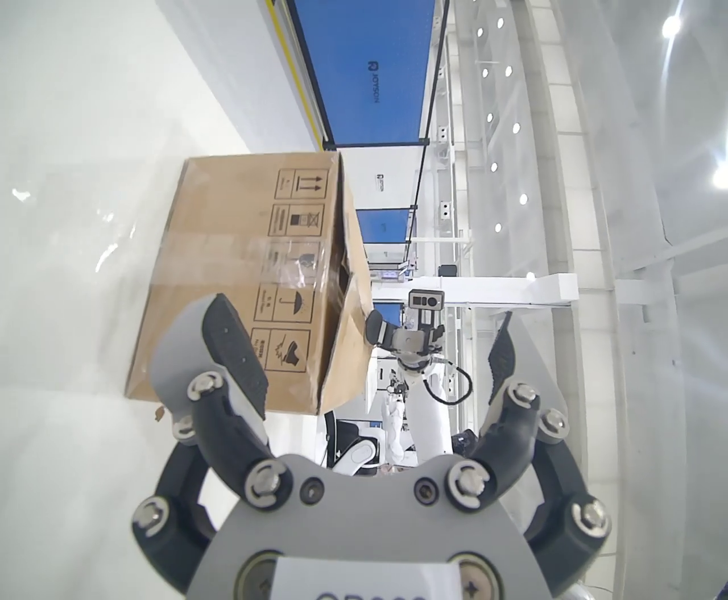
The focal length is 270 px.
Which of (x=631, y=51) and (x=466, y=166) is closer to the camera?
(x=631, y=51)

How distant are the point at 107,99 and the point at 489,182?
334.88 inches

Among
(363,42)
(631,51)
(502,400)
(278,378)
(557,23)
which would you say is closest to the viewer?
(502,400)

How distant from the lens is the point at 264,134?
5.428 ft

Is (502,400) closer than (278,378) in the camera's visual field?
Yes

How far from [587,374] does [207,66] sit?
7564 mm

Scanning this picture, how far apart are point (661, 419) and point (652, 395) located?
439 millimetres

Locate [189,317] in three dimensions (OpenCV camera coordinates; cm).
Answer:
(-5.6, 0.5, 8.2)

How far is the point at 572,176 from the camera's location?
5.829 metres

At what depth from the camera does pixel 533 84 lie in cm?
626.9

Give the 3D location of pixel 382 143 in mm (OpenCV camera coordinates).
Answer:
(129, -1696, 2902)

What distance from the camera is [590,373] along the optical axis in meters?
5.702

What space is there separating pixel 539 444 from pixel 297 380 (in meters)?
0.161

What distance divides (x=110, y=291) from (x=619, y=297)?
314.58 inches

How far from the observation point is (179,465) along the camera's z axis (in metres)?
0.073

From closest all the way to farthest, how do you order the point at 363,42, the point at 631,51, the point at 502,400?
1. the point at 502,400
2. the point at 363,42
3. the point at 631,51

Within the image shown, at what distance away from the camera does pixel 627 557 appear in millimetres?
4114

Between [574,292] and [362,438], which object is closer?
[362,438]

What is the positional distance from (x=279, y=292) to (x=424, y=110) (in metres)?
2.945

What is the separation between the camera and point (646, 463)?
434.2 cm

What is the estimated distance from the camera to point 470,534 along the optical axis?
0.167ft

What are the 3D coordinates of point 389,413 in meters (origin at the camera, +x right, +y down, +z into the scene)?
(0.139, 0.805, 1.920)

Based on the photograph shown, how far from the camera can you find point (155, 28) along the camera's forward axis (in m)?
0.216
